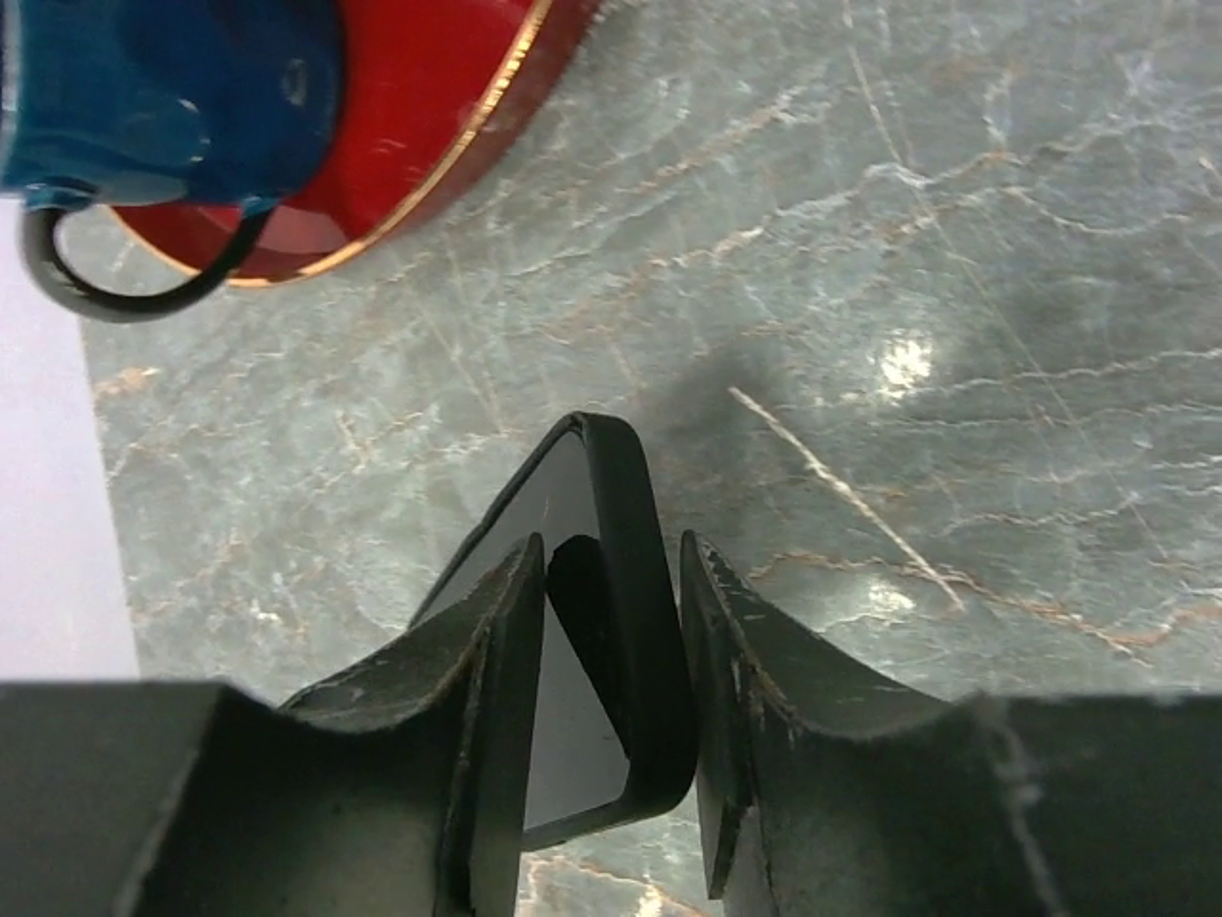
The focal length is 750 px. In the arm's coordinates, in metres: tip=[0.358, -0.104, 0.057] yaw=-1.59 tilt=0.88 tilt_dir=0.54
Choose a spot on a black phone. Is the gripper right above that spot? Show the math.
Black phone: at (613, 753)
Where the gripper would land: (613, 555)
Offset right in the picture ≈ 0.018 m
Offset up in the picture ≈ -0.024 m
Picture right, in the arm's axes = (cos(yaw), sin(yaw)) = (cos(-1.59), sin(-1.59)) = (-0.019, -1.000)
Picture up, in the arm's axes = (-sin(yaw), cos(yaw)) = (1.000, -0.019)
Move = offset right × picture right + offset up × picture up = 0.018 × (-0.019, -1.000) + (-0.024) × (1.000, -0.019) = (-0.024, -0.018) m
Target = tip + move = (0.358, -0.104) + (-0.024, -0.018) = (0.334, -0.122) m
Length of the move = √((-0.024)² + (-0.018)²) = 0.030 m
Lined up (within 0.02 m)? 0.030 ≥ 0.02, so no
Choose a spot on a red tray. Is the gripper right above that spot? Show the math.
Red tray: at (447, 75)
Where the gripper would land: (613, 555)
Offset right in the picture ≈ -0.075 m
Offset up in the picture ≈ 0.114 m
Picture right, in the arm's axes = (cos(yaw), sin(yaw)) = (cos(-1.59), sin(-1.59)) = (-0.019, -1.000)
Picture up, in the arm's axes = (-sin(yaw), cos(yaw)) = (1.000, -0.019)
Move = offset right × picture right + offset up × picture up = -0.075 × (-0.019, -1.000) + 0.114 × (1.000, -0.019) = (0.115, 0.073) m
Target = tip + move = (0.358, -0.104) + (0.115, 0.073) = (0.473, -0.031) m
Length of the move = √(0.115² + 0.073²) = 0.136 m
Lined up (within 0.02 m)? 0.136 ≥ 0.02, so no
